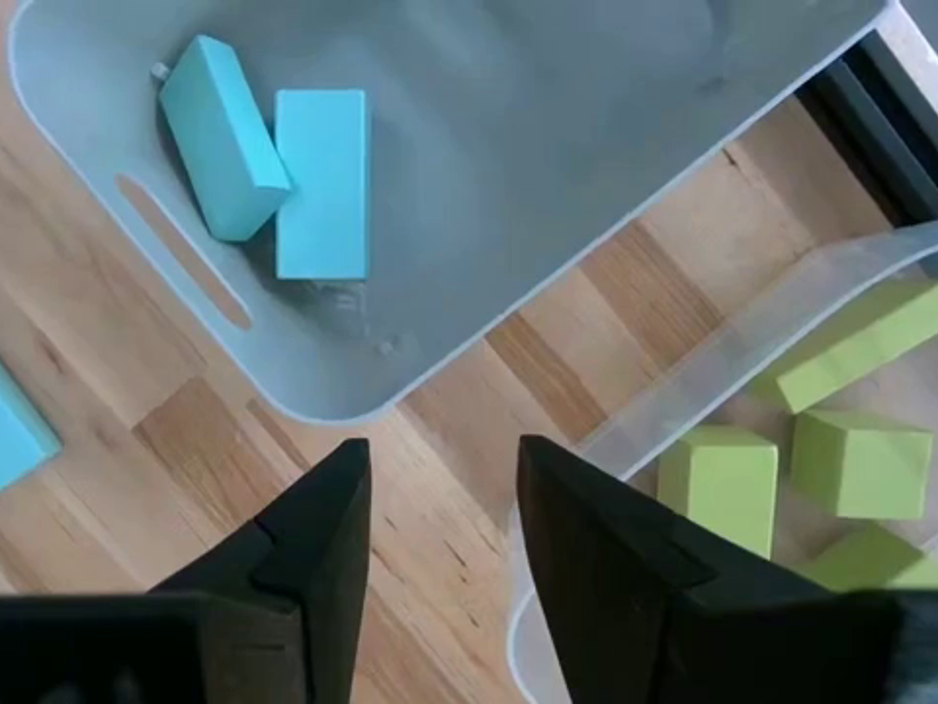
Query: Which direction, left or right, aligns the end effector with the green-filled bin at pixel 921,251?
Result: My answer: right.
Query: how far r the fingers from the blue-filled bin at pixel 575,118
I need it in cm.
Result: Around 16.8 cm, I'd say.
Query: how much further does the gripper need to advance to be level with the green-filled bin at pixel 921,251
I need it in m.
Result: Close to 0.076 m.
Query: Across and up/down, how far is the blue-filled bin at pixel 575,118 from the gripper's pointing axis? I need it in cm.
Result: Shift 5.6 cm to the right and 5.5 cm up.
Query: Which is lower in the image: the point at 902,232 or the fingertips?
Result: In the image, the fingertips appear lower than the point at 902,232.
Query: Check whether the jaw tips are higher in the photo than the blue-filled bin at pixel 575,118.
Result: No.
